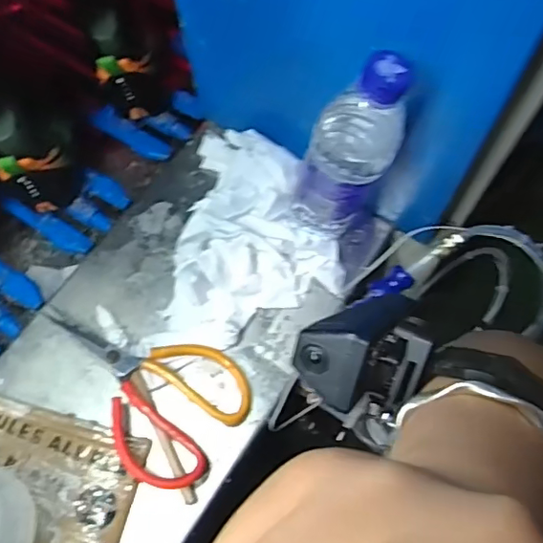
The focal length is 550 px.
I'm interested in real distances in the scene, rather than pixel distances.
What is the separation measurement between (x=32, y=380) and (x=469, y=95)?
0.445 meters

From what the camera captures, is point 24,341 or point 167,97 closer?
point 24,341

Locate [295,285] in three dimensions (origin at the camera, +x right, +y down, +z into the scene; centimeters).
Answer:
(2.4, 1.3, 53.4)

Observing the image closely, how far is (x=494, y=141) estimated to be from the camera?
440 mm

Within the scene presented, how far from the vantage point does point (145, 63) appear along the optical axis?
0.604 m

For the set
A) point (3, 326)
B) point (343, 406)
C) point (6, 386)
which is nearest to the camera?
point (343, 406)

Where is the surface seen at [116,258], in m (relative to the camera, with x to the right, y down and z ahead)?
(-0.156, -0.013, 0.555)

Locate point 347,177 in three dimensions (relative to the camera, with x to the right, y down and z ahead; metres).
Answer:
(0.058, -0.072, 0.422)

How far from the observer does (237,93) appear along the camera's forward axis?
55.7 cm

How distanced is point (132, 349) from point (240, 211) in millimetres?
166

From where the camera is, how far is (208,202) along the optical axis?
1.819 ft

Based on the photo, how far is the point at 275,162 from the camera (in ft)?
1.784

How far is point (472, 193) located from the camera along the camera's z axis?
1.696ft

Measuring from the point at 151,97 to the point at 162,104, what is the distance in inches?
1.40

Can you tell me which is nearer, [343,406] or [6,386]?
[343,406]

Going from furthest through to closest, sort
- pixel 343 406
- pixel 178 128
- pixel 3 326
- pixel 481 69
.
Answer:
pixel 178 128 → pixel 3 326 → pixel 481 69 → pixel 343 406

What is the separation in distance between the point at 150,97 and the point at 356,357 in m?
0.506

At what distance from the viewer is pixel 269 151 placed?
54.3cm

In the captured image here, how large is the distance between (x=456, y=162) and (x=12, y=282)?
463 millimetres

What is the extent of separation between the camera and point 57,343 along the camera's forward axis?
0.524m

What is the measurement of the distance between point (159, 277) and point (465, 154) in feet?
1.002

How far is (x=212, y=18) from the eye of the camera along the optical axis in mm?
464

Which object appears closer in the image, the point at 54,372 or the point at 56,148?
the point at 54,372
